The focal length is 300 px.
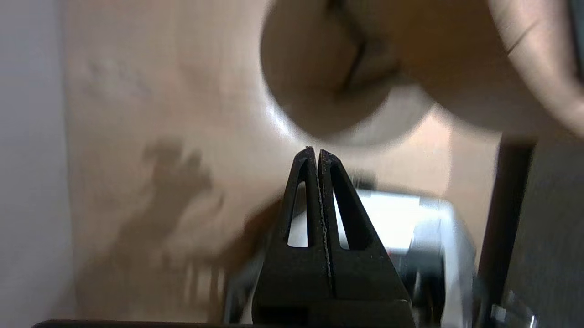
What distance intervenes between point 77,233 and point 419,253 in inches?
32.00

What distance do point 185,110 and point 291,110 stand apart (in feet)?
0.879

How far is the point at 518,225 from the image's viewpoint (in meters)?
0.807

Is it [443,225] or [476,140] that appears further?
[476,140]

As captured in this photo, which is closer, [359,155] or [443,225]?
[443,225]

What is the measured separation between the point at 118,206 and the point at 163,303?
0.939 ft

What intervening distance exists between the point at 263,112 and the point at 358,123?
0.256 metres

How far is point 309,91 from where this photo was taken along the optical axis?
783 millimetres

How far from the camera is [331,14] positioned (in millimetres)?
772

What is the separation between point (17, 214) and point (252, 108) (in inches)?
21.25

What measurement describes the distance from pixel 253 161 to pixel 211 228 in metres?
0.208

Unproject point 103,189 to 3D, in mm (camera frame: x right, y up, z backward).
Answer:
(-472, -52, -747)

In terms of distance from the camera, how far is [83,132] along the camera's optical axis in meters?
0.727

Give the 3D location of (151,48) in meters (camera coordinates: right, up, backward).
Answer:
(-0.340, 0.293, -0.721)

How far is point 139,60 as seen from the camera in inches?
28.40

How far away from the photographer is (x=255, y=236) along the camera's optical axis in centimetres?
80.9

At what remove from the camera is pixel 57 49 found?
69.4cm

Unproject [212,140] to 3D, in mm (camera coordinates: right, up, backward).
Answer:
(-203, 73, -766)

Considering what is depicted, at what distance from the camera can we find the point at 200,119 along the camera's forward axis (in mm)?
756

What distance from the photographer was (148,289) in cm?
79.3
